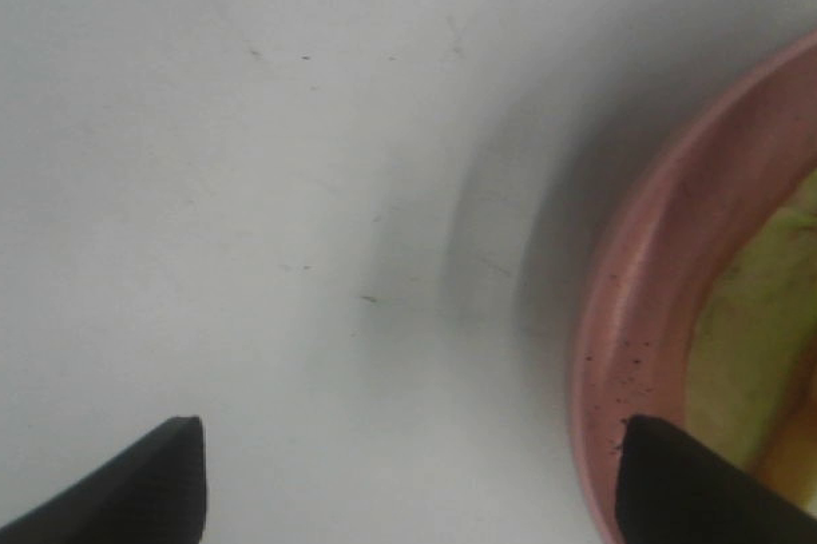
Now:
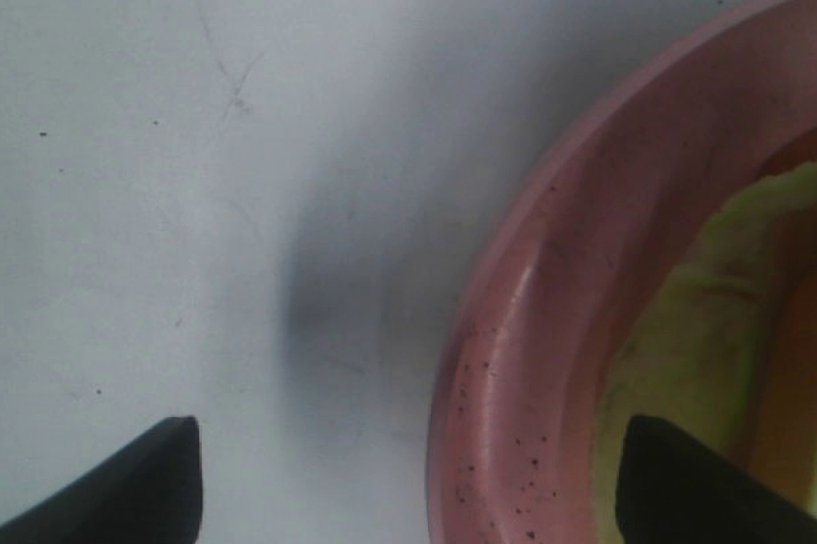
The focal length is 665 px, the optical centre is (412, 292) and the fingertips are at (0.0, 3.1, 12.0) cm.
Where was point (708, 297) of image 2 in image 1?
[801, 234]
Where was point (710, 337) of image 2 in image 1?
[800, 264]
